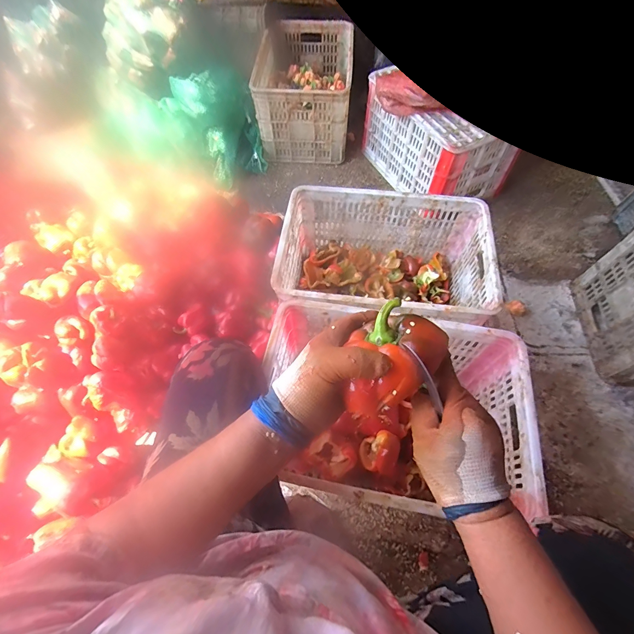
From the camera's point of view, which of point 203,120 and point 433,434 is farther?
point 203,120

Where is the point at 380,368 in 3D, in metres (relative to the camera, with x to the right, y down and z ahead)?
(0.057, 0.046, 0.298)

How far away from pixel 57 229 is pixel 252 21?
109.8cm

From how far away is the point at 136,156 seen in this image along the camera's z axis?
4.492 ft

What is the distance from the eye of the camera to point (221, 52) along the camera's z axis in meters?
1.361

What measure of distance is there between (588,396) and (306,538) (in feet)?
3.026

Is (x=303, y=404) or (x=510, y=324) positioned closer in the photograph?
(x=303, y=404)

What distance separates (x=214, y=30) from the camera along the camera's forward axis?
4.349 feet

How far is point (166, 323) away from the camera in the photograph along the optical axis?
90.5 cm

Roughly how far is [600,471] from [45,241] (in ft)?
5.506

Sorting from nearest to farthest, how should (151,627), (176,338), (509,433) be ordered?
(151,627) → (509,433) → (176,338)

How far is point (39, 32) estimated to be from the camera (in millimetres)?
1360

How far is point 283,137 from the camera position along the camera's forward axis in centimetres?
130.6

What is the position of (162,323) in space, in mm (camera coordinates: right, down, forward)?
(-419, 17, 902)

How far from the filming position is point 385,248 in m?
1.058

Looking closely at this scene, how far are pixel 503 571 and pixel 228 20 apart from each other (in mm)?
1807

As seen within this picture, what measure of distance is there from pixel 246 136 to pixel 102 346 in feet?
3.210

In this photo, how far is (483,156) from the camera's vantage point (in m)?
1.048

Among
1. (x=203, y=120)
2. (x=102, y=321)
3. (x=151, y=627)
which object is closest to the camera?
(x=151, y=627)

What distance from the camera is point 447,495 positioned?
0.962 ft

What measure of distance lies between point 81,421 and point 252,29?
1538mm

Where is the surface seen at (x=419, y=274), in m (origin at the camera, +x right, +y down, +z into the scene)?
(0.316, -0.131, 1.026)

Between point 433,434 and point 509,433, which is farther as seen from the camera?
point 509,433
